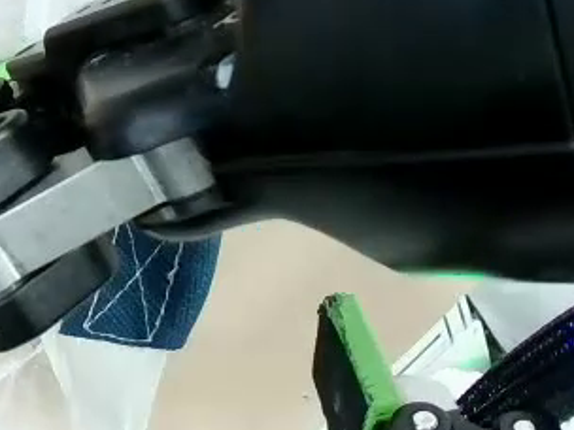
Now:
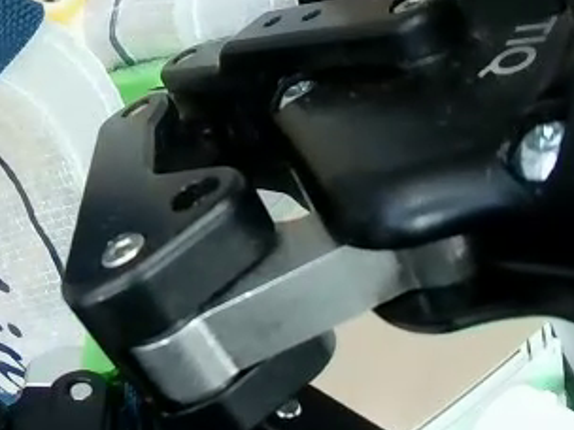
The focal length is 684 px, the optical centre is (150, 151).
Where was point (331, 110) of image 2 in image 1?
[109, 68]
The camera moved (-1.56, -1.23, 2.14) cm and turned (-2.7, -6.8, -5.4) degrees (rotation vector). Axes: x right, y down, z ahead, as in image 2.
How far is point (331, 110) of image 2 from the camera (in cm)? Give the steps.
Match in image 1: (109, 68)
Lens distortion: small
Corrected for the turn = (109, 68) rotated by (2.7, 6.8, 5.4) degrees = (200, 35)
Parallax in x = 200 - 331 = -131 px
Pixels from centre = 200 - 150 = 50 px
Depth = (focal length · move right - pixels from centre · move ahead) / parallax = (684 · (-1.56) - 50 · 2.14) / (-131) = (-1067.04 - 107) / (-131) = -1174.04 / (-131) = 9.0 cm
